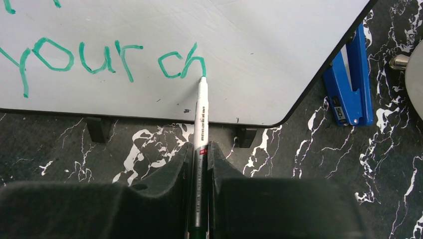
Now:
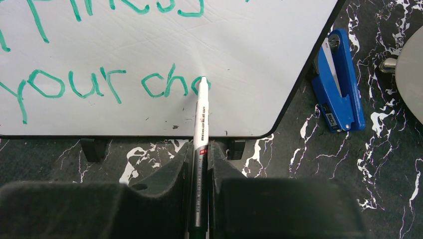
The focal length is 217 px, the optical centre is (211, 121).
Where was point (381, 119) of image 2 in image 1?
[386, 116]
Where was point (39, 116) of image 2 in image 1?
[42, 90]
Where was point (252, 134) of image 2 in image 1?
[263, 123]
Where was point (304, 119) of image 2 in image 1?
[312, 111]
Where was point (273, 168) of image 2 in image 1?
[279, 158]
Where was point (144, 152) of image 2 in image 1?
[151, 134]
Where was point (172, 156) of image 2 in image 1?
[179, 140]
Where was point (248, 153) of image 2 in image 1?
[256, 141]
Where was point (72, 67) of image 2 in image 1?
[84, 38]
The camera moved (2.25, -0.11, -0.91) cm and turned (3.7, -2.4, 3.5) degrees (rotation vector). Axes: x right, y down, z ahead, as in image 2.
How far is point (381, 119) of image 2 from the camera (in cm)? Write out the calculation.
Match in image 1: (386, 116)
Lens distortion: small
Without the rotation = (386, 116) rotated by (-3.7, 2.4, -3.5) degrees = (401, 119)
Disparity in x = 401 - 381 = 20 px
Pixels from centre = 401 - 211 = 190 px
Depth = (focal length * move right - pixels from centre * move ahead) / disparity = (217 * 2.25 - 190 * (-0.91)) / 20 = (488.25 - (-172.9)) / 20 = 661.15 / 20 = 33.1 cm
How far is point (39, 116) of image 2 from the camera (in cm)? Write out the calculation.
Match in image 1: (42, 90)
Lens distortion: small
Without the rotation = (42, 90) rotated by (-3.7, 2.4, -3.5) degrees = (56, 115)
Disparity in x = 56 - 39 = 17 px
Pixels from centre = 56 - 211 = -155 px
Depth = (focal length * move right - pixels from centre * move ahead) / disparity = (217 * 2.25 - (-155) * (-0.91)) / 17 = (488.25 - 141.05) / 17 = 347.2 / 17 = 20.4 cm
